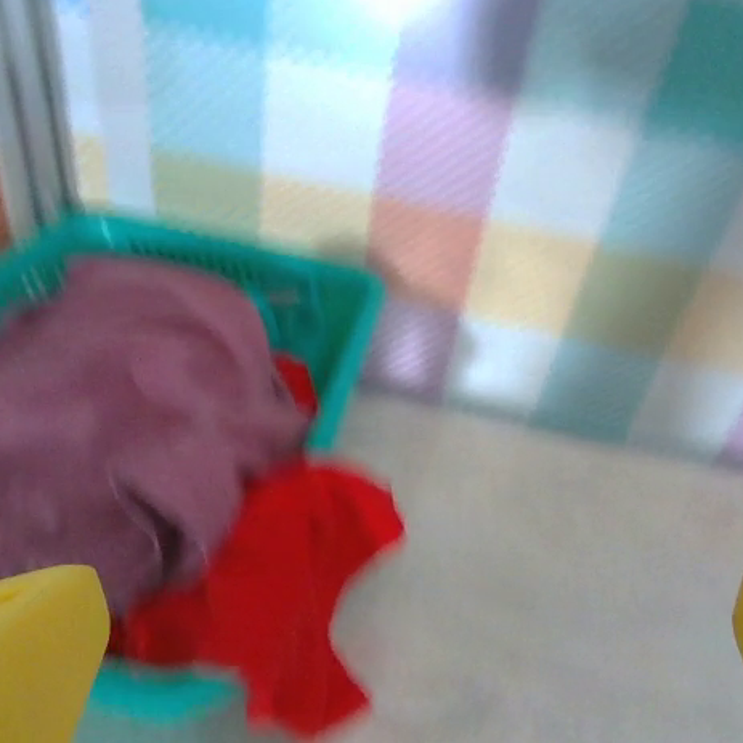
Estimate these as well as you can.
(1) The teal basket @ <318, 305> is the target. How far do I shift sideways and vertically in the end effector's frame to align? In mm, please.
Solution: left: 74 and down: 105
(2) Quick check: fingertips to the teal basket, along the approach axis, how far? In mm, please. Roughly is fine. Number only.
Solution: 393
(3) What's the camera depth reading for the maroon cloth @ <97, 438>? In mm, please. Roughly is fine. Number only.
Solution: 326
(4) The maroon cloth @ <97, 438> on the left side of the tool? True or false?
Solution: true
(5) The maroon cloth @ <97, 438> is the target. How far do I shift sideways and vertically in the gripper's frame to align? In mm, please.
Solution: left: 165 and down: 107
